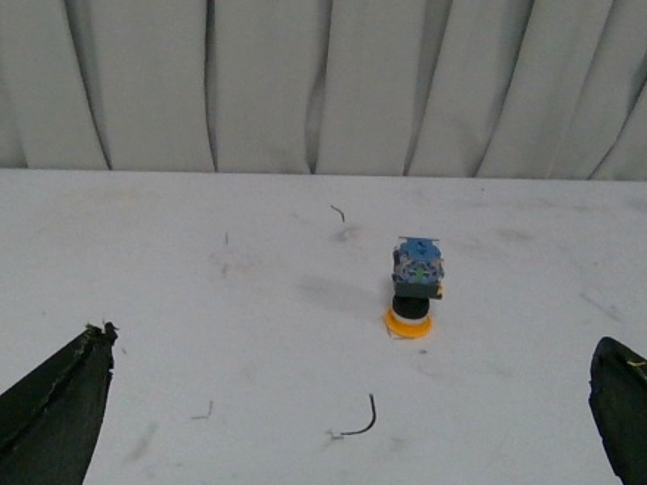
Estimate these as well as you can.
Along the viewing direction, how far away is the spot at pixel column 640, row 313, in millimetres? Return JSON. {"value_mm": 528}
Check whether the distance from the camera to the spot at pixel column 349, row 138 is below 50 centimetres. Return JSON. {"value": false}
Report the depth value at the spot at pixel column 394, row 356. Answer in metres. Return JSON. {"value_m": 0.463}
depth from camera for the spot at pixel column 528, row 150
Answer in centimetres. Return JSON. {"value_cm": 68.3}
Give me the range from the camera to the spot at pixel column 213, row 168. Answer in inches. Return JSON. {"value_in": 26.7}
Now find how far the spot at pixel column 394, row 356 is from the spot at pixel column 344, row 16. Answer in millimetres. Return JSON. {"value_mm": 322}
